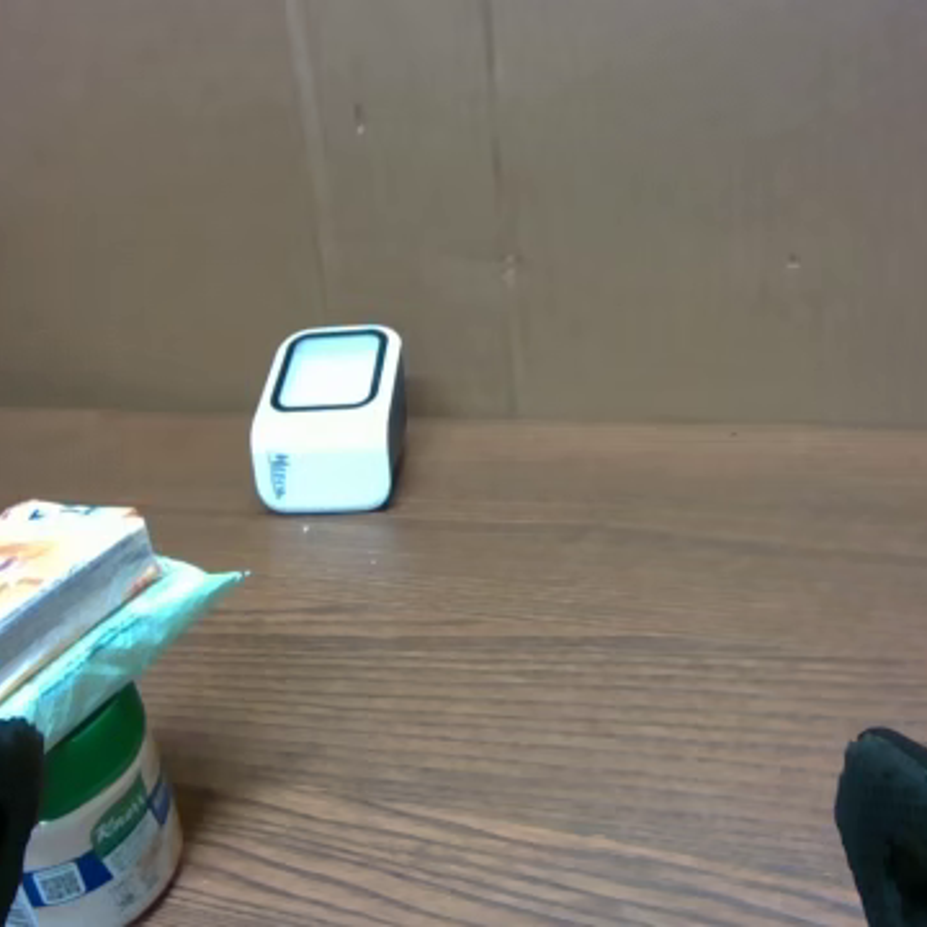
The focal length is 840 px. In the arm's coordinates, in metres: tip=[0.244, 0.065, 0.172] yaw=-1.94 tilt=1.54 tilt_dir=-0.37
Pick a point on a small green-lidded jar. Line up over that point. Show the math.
Small green-lidded jar: pixel (104, 845)
Spot straight below the gripper: below the picture
Offset right in the picture ≈ -0.124 m
Offset up in the picture ≈ 0.113 m
Picture right, in the arm's axes = (cos(yaw), sin(yaw)) = (cos(-1.94), sin(-1.94)) = (-0.361, -0.933)
Picture up, in the arm's axes = (-sin(yaw), cos(yaw)) = (0.933, -0.361)
Move = offset right × picture right + offset up × picture up = -0.124 × (-0.361, -0.933) + 0.113 × (0.933, -0.361) = (0.150, 0.075) m
Goal = tip + move = (0.244, 0.065) + (0.150, 0.075) = (0.394, 0.140) m
Length of the move = √(0.150² + 0.075²) = 0.168 m
Lined up before moving (within 0.02 m)? 0.168 ≥ 0.02, so no
